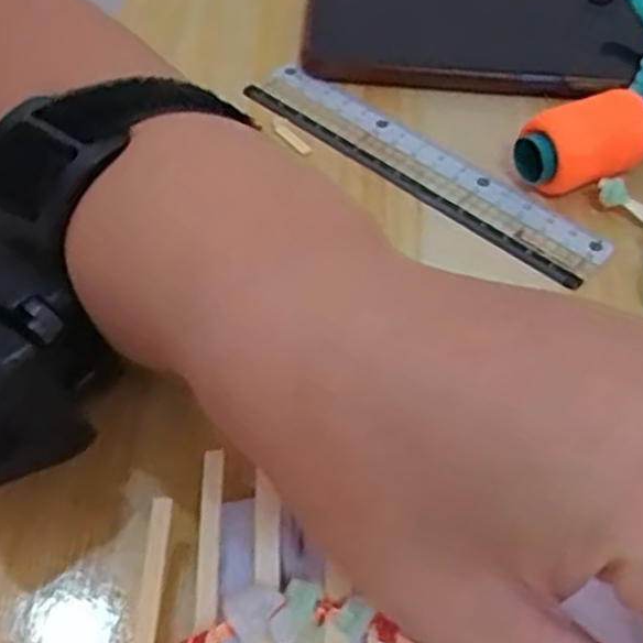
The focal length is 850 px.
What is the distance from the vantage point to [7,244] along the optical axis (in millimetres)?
222

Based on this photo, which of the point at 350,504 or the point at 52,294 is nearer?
the point at 350,504

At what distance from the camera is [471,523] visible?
127 mm

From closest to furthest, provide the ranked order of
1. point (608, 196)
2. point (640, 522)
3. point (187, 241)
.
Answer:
point (640, 522), point (187, 241), point (608, 196)

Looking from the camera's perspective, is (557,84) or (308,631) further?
(557,84)

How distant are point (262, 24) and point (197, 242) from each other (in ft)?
0.724

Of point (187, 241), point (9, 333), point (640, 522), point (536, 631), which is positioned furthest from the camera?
point (9, 333)

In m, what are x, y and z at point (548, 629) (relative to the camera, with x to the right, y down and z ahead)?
(0.038, 0.051, 0.137)

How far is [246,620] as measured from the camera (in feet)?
0.625

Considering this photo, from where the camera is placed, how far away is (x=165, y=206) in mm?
190

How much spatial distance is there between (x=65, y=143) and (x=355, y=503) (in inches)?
4.67

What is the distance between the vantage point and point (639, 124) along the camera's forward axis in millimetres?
312

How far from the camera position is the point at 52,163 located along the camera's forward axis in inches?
8.16

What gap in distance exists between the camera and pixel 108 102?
214mm

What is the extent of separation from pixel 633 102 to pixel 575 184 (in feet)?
0.125

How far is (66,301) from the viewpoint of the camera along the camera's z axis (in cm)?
21.4

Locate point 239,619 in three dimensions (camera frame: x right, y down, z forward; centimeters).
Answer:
(-1.8, 6.7, 19.1)

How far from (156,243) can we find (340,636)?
97mm

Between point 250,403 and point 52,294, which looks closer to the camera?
point 250,403

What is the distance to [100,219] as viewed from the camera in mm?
199

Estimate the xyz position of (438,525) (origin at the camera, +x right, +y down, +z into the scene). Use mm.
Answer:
(18, 32, 131)

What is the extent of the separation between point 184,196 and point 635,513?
0.386ft
